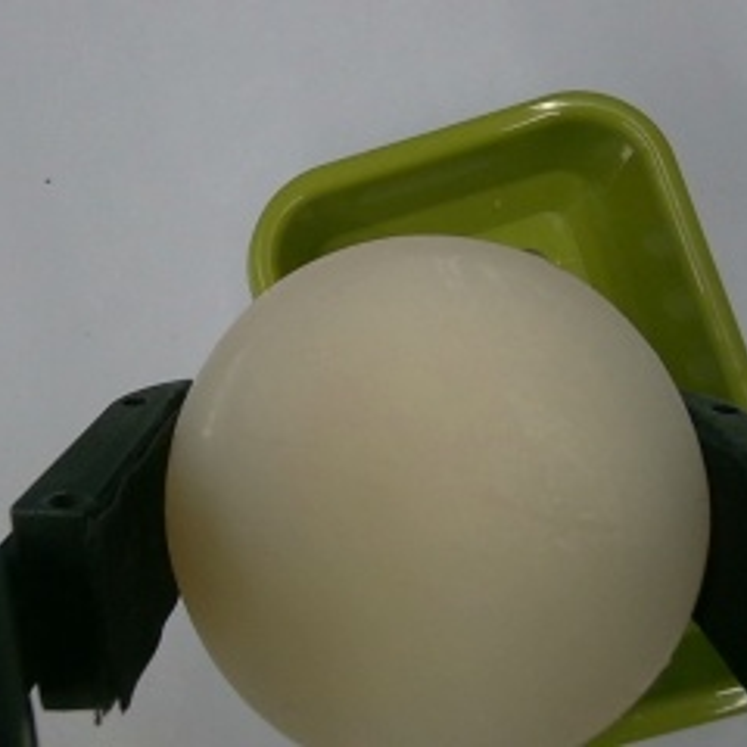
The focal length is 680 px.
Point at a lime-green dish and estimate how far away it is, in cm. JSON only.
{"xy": [546, 178], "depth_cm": 15.7}
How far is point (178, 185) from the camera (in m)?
0.186
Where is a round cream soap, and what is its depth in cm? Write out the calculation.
Pixel: (440, 493)
Opposite edges: (169, 491), (704, 491)
Span in the image = 704 - 169 = 535 px
Real span ≈ 6.3 cm
Distance from the camera = focal length · real span / span in the image = 680 · 6.3 / 535 = 8.0 cm
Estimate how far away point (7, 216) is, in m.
0.190
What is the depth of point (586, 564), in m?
0.073
